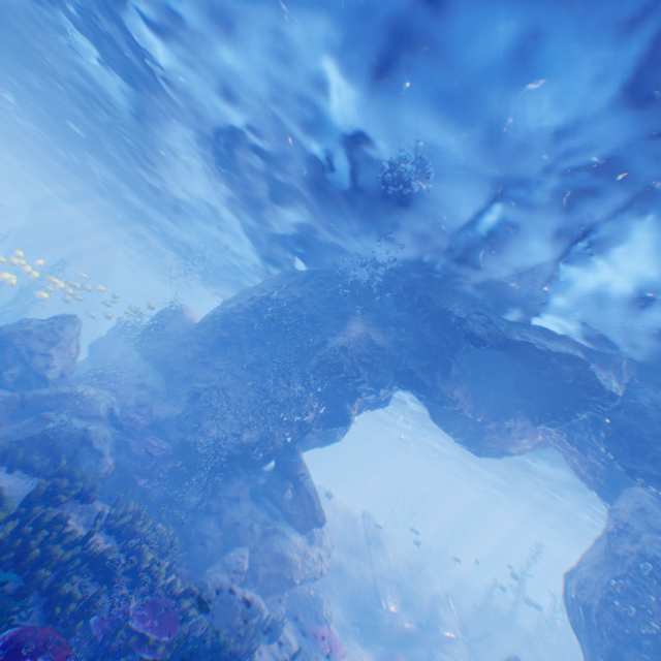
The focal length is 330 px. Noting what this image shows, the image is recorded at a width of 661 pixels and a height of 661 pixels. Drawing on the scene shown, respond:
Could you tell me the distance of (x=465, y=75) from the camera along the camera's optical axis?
586cm

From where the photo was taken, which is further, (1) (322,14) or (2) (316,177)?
(2) (316,177)

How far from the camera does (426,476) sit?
79000mm

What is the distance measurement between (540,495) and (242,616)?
1212 inches

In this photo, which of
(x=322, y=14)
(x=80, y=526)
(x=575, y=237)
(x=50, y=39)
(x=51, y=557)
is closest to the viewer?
(x=51, y=557)

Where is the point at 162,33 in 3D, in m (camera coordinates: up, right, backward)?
(7.85, -4.44, -8.73)

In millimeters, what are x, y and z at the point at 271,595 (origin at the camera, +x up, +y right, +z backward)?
(-9036, -2026, -11273)

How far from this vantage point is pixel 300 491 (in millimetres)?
12977

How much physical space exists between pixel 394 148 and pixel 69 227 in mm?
44626

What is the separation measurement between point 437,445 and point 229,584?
104 feet

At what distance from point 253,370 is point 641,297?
13355 mm

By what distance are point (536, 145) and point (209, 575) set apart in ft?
44.3

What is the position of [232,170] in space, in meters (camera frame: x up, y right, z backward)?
(6.02, -3.68, -12.48)

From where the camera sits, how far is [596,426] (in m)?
10.4

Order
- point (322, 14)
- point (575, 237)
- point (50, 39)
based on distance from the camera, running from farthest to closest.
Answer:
point (50, 39), point (575, 237), point (322, 14)

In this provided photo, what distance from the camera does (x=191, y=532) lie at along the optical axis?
37.1 ft

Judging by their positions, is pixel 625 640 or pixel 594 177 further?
pixel 625 640

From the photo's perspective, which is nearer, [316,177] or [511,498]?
[316,177]

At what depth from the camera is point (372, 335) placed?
1320 centimetres

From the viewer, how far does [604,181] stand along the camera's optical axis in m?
6.06

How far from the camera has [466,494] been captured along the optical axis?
63562mm

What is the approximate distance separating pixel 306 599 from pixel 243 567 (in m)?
4.98

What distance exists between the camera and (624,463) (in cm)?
941
